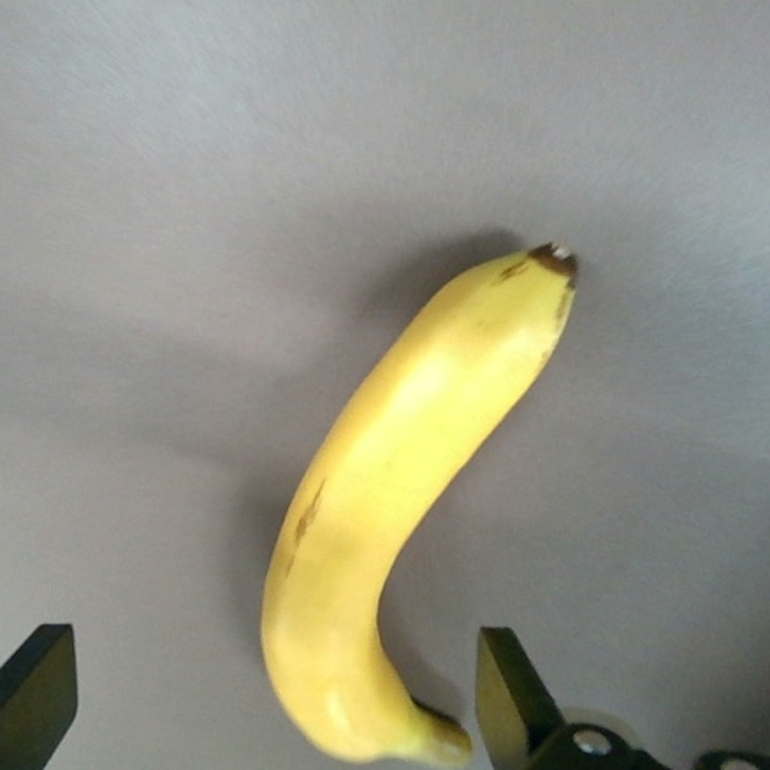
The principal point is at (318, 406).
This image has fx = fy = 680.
Give the vector from the gripper fingertips to the banana in centimeters, in the camera frame with x right, y down, z forward.
(5.3, -8.0, 1.4)
